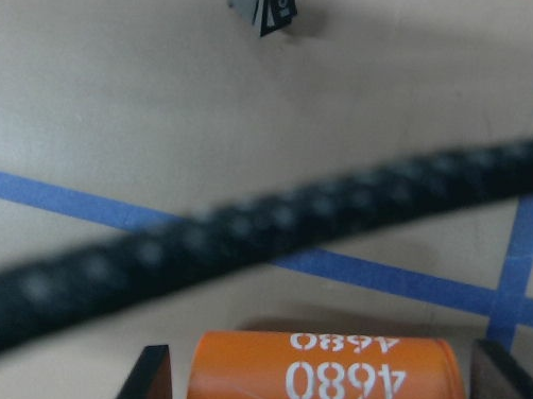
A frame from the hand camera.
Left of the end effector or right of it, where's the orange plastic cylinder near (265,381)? left
